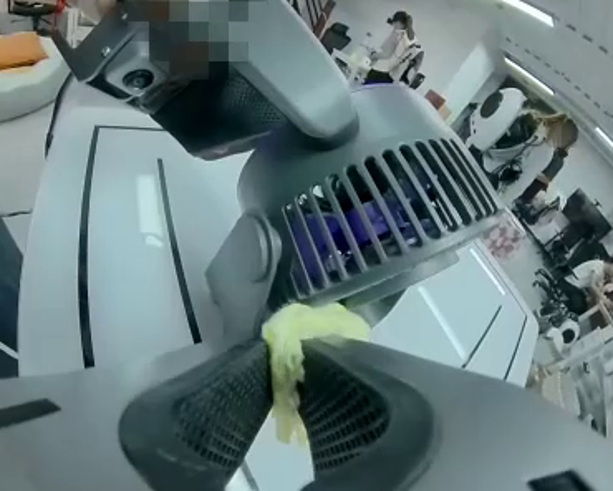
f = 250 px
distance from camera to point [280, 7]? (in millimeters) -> 86 mm.
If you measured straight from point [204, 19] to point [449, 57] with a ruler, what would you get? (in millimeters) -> 5733 mm.
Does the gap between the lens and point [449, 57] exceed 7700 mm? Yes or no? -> No.
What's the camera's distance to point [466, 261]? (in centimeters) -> 48.7 cm.
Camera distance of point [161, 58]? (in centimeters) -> 10.1 cm.
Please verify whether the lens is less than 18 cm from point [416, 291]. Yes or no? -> No.
